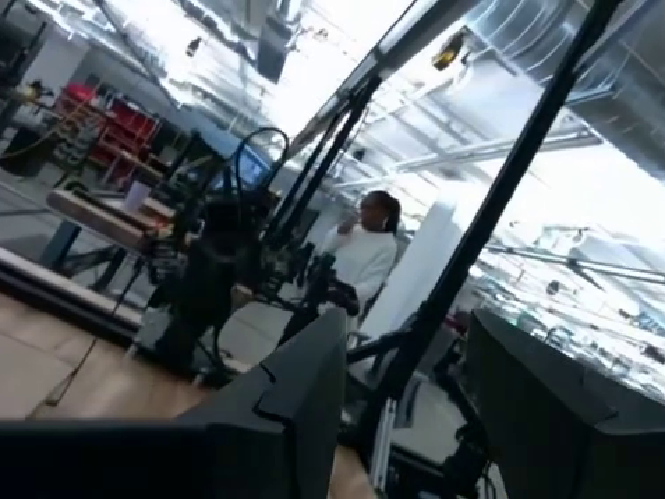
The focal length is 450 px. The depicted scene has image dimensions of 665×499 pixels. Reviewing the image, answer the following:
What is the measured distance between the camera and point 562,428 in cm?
6.3

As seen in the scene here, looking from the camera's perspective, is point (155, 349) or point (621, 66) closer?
point (155, 349)

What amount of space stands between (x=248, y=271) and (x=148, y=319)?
0.276 m

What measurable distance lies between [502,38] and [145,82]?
3976mm

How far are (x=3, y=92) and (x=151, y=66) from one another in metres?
1.369

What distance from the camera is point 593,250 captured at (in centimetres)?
464.6

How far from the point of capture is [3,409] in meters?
0.378

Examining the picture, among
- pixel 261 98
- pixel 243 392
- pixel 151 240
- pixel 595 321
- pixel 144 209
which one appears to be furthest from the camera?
pixel 261 98

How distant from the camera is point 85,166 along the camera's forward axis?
4.997 m

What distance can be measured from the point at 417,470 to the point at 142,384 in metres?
0.518

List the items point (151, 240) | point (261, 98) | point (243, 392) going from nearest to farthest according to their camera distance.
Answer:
point (243, 392), point (151, 240), point (261, 98)

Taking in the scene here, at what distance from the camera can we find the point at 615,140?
2.931 metres

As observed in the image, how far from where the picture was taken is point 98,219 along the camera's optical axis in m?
1.707

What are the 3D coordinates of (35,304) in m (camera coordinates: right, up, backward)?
(-0.436, -0.082, -0.704)

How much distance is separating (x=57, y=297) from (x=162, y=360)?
0.185m

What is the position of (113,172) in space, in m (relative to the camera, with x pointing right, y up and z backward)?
(-2.329, 0.828, -5.060)

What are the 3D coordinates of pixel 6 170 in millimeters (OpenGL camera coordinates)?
(-3216, 779, -4760)

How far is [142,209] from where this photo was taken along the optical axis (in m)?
2.348

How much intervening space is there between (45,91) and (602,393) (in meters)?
5.812

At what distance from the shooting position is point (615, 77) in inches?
98.53

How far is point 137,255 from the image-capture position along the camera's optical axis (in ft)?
5.819

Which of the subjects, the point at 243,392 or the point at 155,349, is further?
the point at 155,349
